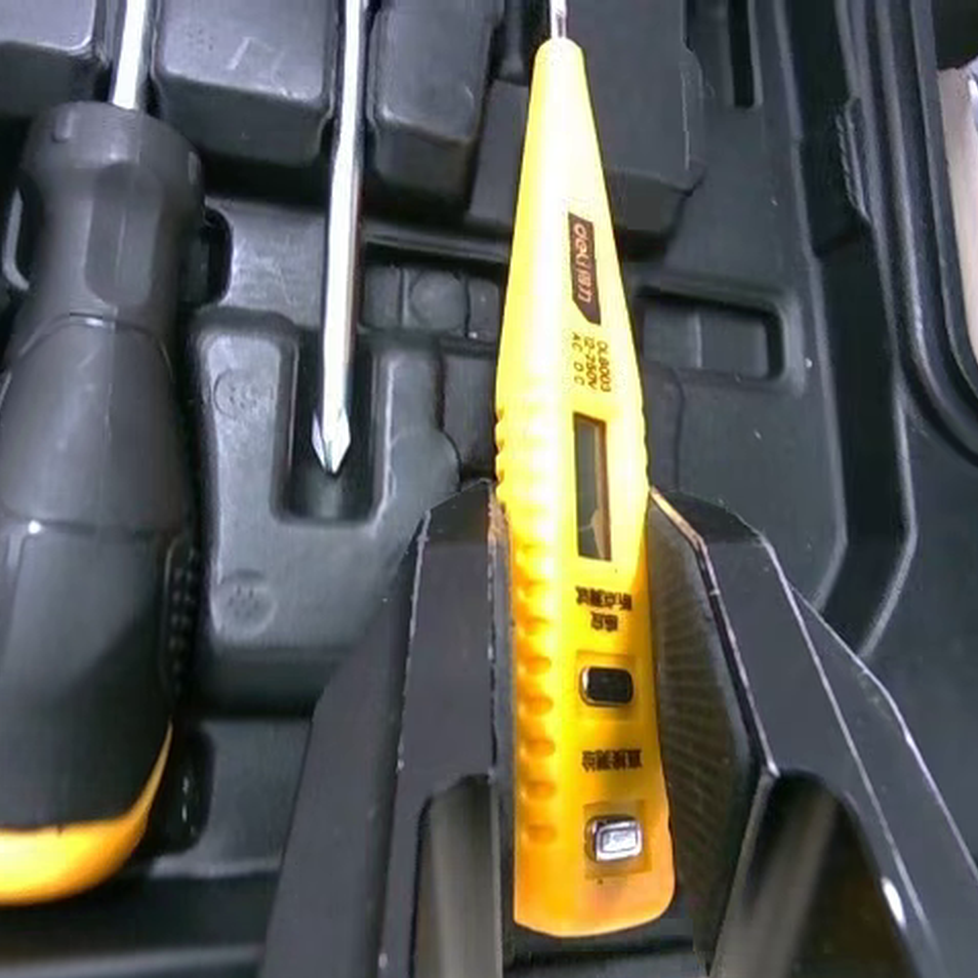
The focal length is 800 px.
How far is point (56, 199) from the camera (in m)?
0.092
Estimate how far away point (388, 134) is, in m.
0.109
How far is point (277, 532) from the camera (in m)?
0.095
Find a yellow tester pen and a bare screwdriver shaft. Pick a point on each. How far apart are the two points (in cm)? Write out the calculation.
Yellow tester pen: at (571, 409), depth ≈ 9.6 cm
Bare screwdriver shaft: at (343, 247), depth ≈ 10.8 cm
Gap in the image plane ≈ 3.8 cm
Depth gap = 10.8 − 9.6 = 1.2 cm
Distance = √(gap in the image plane² + depth gap²) = √(3.8² + 1.2²) = 4.0 cm
